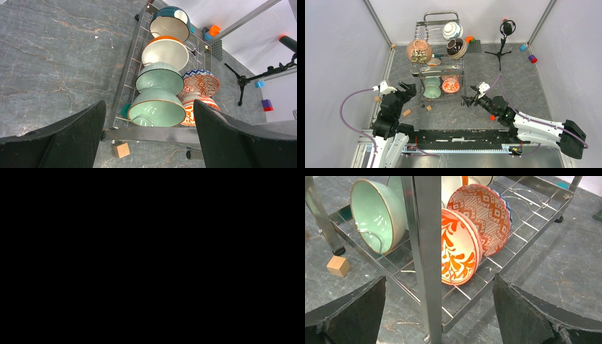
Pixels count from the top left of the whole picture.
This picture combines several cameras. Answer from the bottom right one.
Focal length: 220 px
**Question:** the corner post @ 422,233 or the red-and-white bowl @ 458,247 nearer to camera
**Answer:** The corner post.

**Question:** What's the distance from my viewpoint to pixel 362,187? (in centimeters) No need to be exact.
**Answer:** 33 centimeters.

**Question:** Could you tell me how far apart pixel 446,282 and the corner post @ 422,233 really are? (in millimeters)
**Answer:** 207 millimeters.

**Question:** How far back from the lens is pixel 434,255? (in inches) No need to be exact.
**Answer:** 6 inches.

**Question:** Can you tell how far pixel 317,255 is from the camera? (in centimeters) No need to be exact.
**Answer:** 41 centimeters.

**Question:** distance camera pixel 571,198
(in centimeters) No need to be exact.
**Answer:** 42 centimeters.

